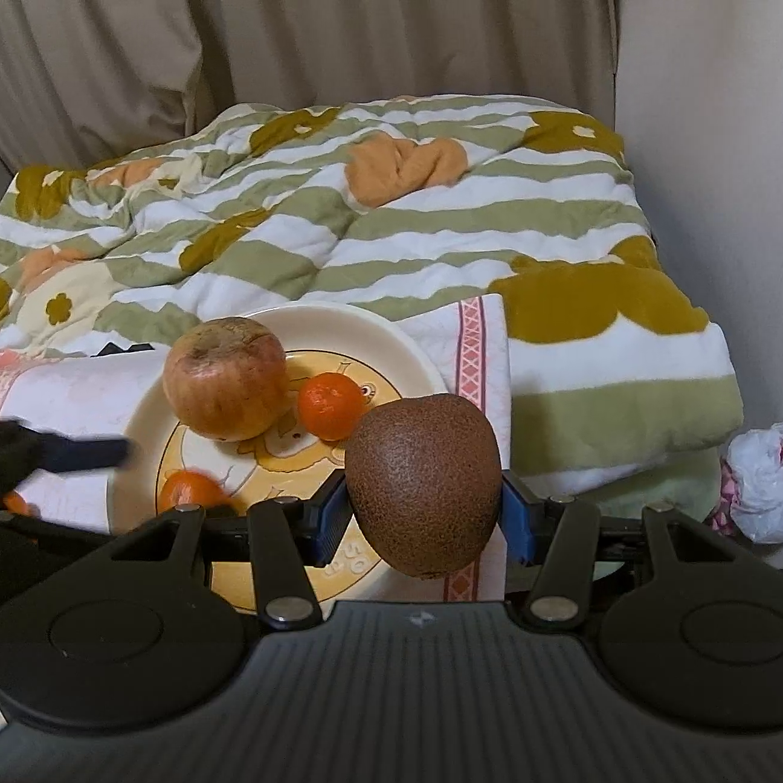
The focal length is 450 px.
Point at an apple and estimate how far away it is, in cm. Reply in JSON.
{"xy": [225, 378], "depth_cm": 21.0}
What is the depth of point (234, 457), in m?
0.249
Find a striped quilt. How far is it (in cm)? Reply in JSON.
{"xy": [354, 242], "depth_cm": 69.0}
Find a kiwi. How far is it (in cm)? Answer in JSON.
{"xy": [423, 484], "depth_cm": 11.8}
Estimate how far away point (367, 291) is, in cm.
57.0
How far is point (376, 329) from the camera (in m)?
0.260
